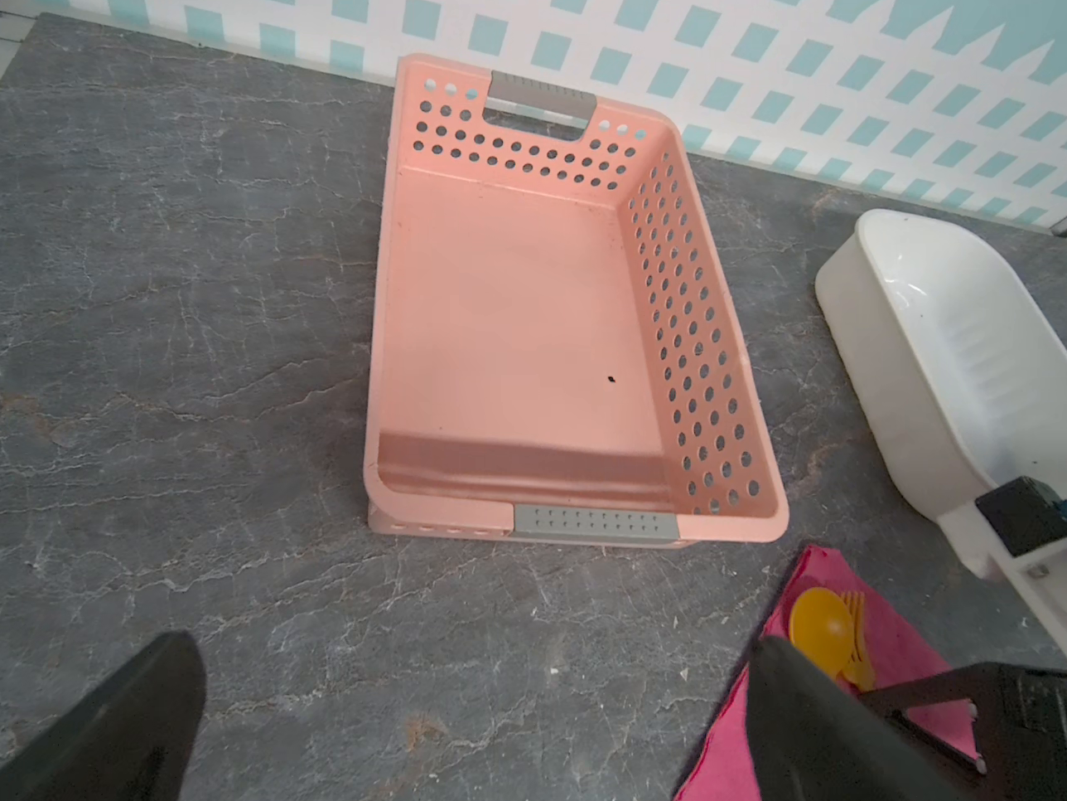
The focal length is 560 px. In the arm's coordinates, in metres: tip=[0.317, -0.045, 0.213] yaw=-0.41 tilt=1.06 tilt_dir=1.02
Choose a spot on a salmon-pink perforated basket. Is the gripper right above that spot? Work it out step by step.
Salmon-pink perforated basket: pixel (567, 415)
Going straight down, the gripper lands at: (358, 714)
Offset right in the picture ~ 0.120 m
Offset up in the picture ~ 0.158 m
Picture right, in the arm's axes = (cos(yaw), sin(yaw)) = (cos(-0.41), sin(-0.41)) = (0.917, -0.399)
Picture up, in the arm's axes = (-sin(yaw), cos(yaw)) = (0.399, 0.917)
Move = offset right * picture right + offset up * picture up = 0.120 * (0.917, -0.399) + 0.158 * (0.399, 0.917) = (0.173, 0.097) m
Target = tip + move = (0.317, -0.045) + (0.173, 0.097) = (0.490, 0.052) m
Distance to move = sqrt(0.173**2 + 0.097**2) = 0.198 m
Lined up (within 0.02 m)? 0.198 >= 0.02, so no
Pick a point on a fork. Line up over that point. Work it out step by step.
Fork: pixel (859, 671)
Going straight down, the gripper lands at: (358, 714)
Offset right in the picture ~ 0.293 m
Offset up in the picture ~ 0.021 m
Picture right, in the arm's axes = (cos(yaw), sin(yaw)) = (cos(-0.41), sin(-0.41)) = (0.917, -0.399)
Picture up, in the arm's axes = (-sin(yaw), cos(yaw)) = (0.399, 0.917)
Move = offset right * picture right + offset up * picture up = 0.293 * (0.917, -0.399) + 0.021 * (0.399, 0.917) = (0.277, -0.098) m
Target = tip + move = (0.317, -0.045) + (0.277, -0.098) = (0.594, -0.143) m
Distance to move = sqrt(0.277**2 + (-0.098)**2) = 0.294 m
Lined up before the move (within 0.02 m)? 0.294 >= 0.02, so no
